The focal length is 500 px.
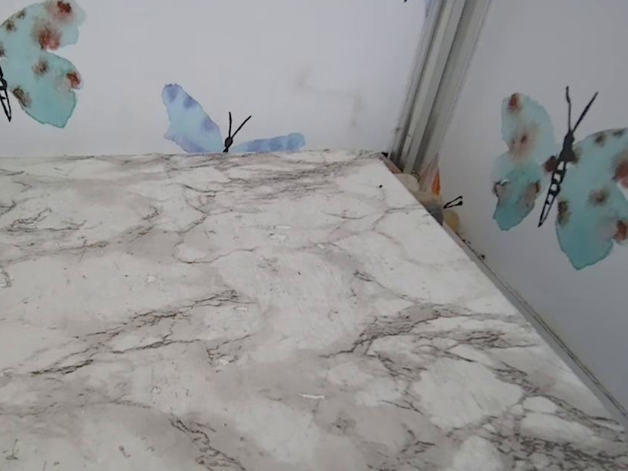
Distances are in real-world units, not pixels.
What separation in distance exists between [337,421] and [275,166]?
25.8 centimetres

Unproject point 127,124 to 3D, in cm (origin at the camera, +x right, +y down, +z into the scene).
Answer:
(-16.6, -9.2, 44.0)

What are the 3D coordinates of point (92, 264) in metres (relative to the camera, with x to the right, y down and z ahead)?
(-0.139, 0.016, 0.297)

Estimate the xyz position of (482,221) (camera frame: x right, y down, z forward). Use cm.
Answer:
(13.3, -0.7, 46.9)

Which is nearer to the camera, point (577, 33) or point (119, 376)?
point (119, 376)

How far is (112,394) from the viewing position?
0.724 feet

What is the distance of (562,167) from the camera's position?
41.0cm

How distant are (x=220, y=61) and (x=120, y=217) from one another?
0.563 feet

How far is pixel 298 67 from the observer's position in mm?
480

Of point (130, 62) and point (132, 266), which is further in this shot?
point (130, 62)

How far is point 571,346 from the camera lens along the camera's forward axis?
0.403 metres

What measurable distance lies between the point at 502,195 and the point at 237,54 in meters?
0.242

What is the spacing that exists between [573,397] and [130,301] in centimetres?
24.4

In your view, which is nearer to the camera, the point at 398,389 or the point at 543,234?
the point at 398,389

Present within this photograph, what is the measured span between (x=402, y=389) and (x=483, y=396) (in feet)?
0.139

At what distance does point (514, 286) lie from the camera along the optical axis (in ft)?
1.440

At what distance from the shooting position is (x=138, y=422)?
0.212 meters

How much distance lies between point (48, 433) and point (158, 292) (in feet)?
0.352

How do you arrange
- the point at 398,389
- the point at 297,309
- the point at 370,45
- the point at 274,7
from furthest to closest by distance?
the point at 370,45 > the point at 274,7 > the point at 297,309 > the point at 398,389

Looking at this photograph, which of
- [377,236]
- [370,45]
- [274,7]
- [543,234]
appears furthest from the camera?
[370,45]

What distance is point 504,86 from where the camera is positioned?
0.458 metres

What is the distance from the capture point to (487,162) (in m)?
0.469

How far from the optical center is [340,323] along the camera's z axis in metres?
0.301
